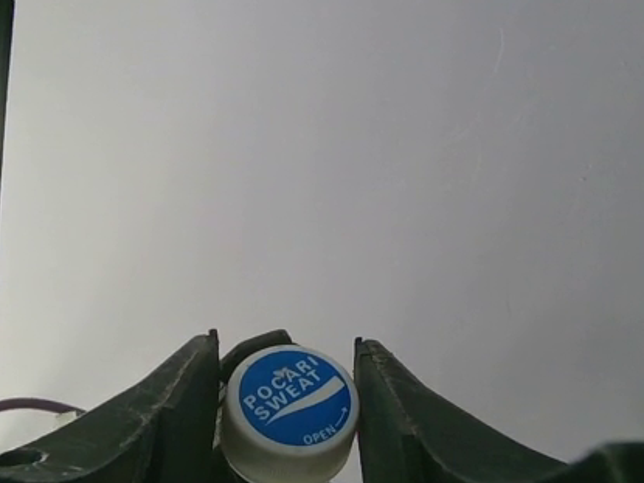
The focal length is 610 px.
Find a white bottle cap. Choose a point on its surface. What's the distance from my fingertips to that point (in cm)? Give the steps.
Where the fingertips would meet: pixel (282, 349), depth ~ 14.9 cm
White bottle cap: pixel (289, 407), depth ~ 13.3 cm
Ahead = object depth - fingertip depth = 13.3 - 14.9 = -1.6 cm
Right of the fingertips ~ 0.2 cm
Down from the fingertips ~ 1.1 cm
Straight-line distance = sqrt(ahead**2 + right**2 + down**2) = sqrt((-1.6)**2 + 0.2**2 + 1.1**2) = 2.0 cm
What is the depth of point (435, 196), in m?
0.735
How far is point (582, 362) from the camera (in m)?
0.731
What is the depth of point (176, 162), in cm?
79.0
